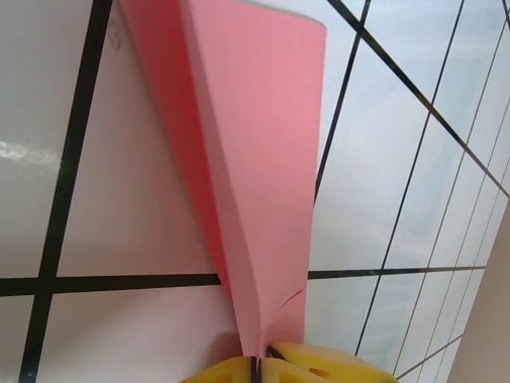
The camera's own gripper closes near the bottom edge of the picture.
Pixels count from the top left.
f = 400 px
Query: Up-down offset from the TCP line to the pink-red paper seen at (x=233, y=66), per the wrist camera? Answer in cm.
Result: Up by 6.5 centimetres
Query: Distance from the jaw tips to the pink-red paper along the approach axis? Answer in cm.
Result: 4.7 centimetres
